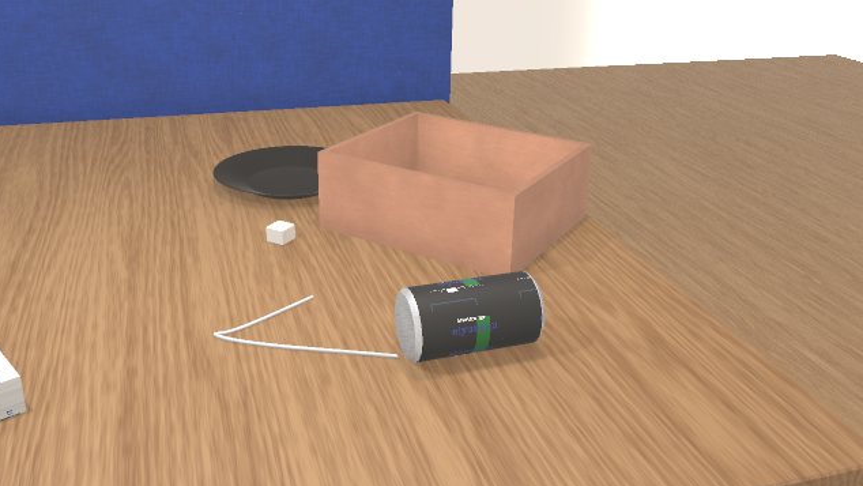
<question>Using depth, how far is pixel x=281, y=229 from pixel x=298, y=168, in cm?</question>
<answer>25.7 cm.</answer>
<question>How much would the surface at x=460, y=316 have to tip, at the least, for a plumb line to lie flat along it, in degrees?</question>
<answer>32 deg.</answer>
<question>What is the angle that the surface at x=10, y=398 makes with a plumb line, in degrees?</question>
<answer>0 deg.</answer>
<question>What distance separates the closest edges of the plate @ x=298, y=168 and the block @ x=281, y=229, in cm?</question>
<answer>7.5 cm.</answer>
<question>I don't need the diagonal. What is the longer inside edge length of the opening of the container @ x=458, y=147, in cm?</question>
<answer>23.7 cm.</answer>
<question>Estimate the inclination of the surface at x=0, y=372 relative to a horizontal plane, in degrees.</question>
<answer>0 deg.</answer>
